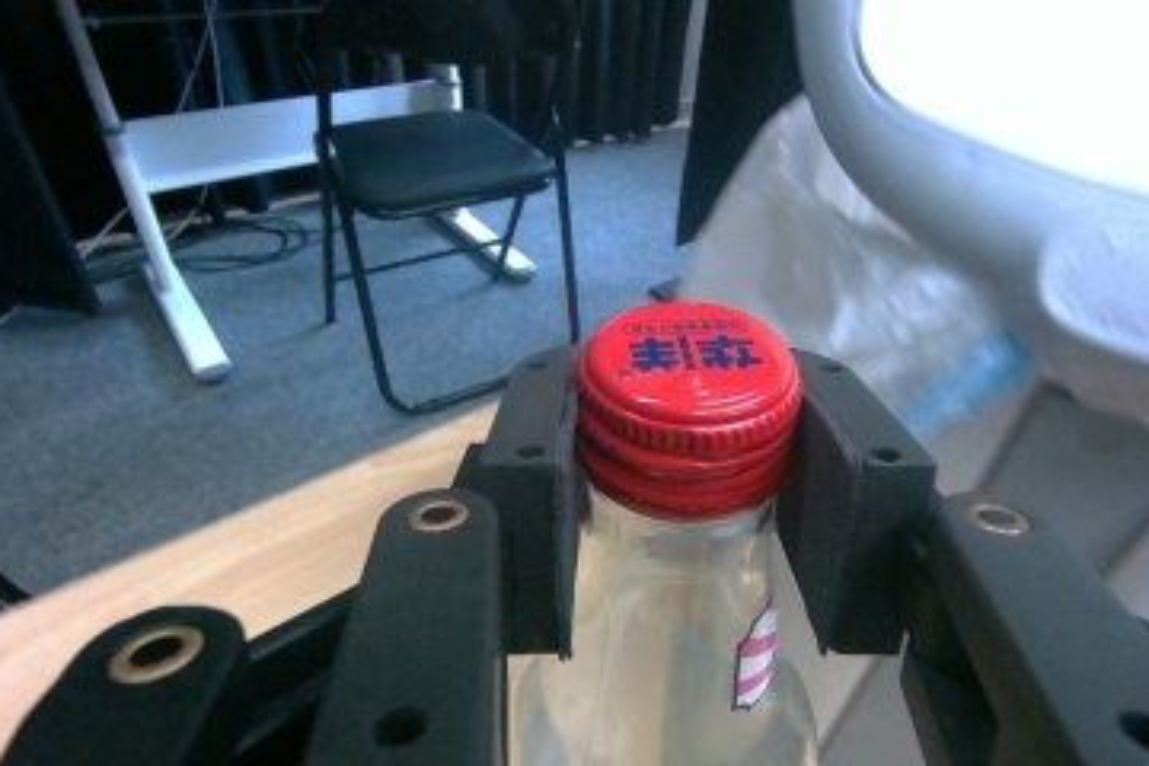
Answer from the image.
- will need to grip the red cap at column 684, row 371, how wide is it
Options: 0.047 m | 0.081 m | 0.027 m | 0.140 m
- 0.027 m
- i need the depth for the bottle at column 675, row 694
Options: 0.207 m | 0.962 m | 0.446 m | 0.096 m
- 0.096 m
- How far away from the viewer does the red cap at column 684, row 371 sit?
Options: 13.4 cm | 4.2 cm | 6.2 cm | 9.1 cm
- 9.1 cm
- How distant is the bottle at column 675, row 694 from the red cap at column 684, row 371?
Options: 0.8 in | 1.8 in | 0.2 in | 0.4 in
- 1.8 in
